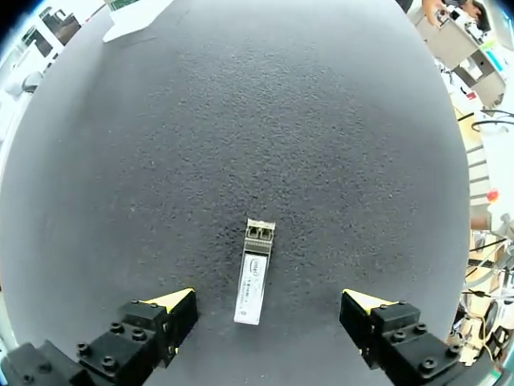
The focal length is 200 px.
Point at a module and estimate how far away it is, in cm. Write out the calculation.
Pixel: (254, 284)
Opposite edges: (240, 270), (266, 274)
Apparent span = sqrt((266 - 240)**2 + (274 - 270)**2) = 26 px
Physical span ~ 1.3 cm
Distance = focal length * physical span / apparent span = 200 * 1.3 / 26 = 10.0 cm
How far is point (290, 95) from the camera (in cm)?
11.3
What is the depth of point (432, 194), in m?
0.116
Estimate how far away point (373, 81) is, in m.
0.121
